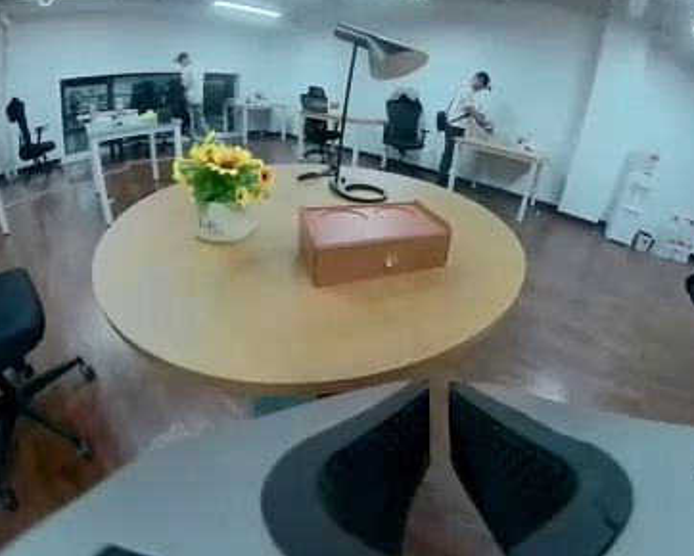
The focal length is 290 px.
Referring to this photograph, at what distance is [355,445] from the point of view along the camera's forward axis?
0.236 ft

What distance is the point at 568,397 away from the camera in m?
1.085

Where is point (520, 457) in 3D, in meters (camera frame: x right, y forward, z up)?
(0.041, 0.062, -0.049)

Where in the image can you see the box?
(376,238)

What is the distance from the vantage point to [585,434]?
0.177 ft

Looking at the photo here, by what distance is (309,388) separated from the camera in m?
0.377

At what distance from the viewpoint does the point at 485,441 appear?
0.081 m

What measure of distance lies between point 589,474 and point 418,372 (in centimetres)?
38.9

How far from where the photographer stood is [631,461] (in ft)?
0.125

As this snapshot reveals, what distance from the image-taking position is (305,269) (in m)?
0.594

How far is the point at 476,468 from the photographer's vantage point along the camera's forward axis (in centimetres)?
9.0

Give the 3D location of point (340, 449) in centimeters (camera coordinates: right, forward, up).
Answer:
(-0.3, 6.8, -4.1)
